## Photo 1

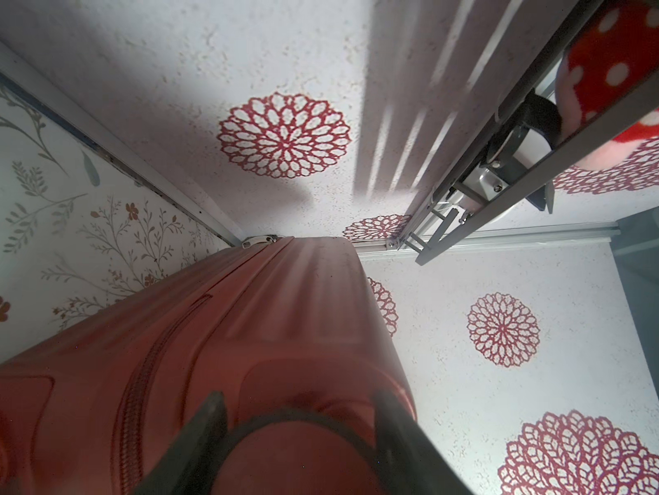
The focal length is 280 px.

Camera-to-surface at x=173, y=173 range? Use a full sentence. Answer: The estimated depth of the surface at x=173, y=173 from the camera is 369 mm.
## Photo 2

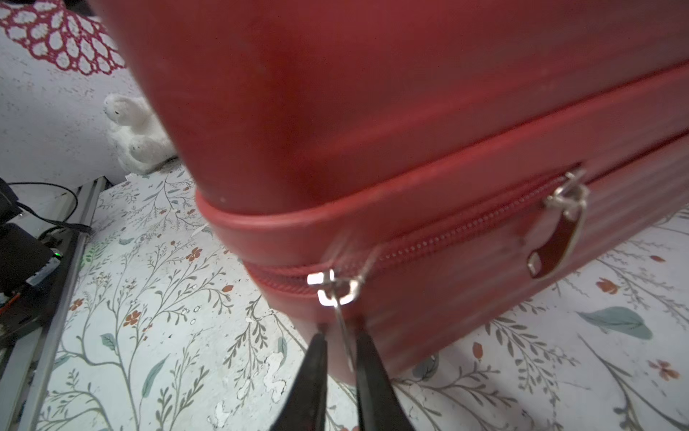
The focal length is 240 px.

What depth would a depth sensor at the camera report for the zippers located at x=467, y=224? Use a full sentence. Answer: Measured from the camera, the zippers located at x=467, y=224 are 73 mm away.
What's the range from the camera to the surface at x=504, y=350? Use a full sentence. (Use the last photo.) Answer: The estimated depth of the surface at x=504, y=350 from the camera is 157 mm.
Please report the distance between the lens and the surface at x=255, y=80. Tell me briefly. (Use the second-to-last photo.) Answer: The surface at x=255, y=80 sits 244 mm from the camera.
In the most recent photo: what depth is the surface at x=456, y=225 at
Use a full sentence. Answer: The z-distance from the camera to the surface at x=456, y=225 is 72 mm.
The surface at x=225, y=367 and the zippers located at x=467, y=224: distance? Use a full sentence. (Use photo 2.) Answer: The segment joining the surface at x=225, y=367 and the zippers located at x=467, y=224 has a length of 199 mm.
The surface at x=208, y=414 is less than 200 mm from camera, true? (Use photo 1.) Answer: Yes.
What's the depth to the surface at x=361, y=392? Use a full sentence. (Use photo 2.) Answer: The distance between the lens and the surface at x=361, y=392 is 70 mm.
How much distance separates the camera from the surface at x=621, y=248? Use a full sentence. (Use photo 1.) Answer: The camera sees the surface at x=621, y=248 at a depth of 747 mm.
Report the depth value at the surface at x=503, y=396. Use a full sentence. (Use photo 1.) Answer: Relative to the camera, the surface at x=503, y=396 sits at a depth of 706 mm.
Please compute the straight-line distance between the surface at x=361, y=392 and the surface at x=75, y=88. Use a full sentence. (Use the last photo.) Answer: Measured in 3D, the distance from the surface at x=361, y=392 to the surface at x=75, y=88 is 689 mm.
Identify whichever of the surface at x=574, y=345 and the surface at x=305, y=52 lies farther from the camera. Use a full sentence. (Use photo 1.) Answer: Of the surface at x=574, y=345 and the surface at x=305, y=52, the camera is farther from the surface at x=574, y=345.
